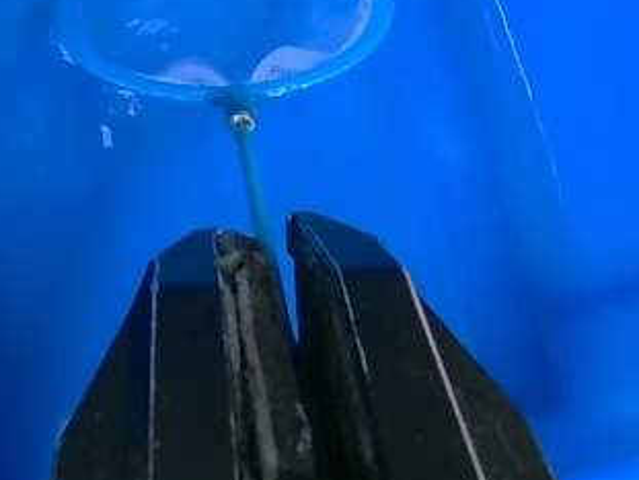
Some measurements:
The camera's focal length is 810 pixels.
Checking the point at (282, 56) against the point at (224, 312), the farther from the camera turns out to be the point at (282, 56).
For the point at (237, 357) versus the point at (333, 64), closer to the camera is the point at (237, 357).
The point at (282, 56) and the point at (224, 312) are 11.5 cm apart.
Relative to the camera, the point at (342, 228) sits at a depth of 8.6 cm.
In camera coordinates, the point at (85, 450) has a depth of 6.0 cm.
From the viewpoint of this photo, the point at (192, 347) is 6.6 cm away.
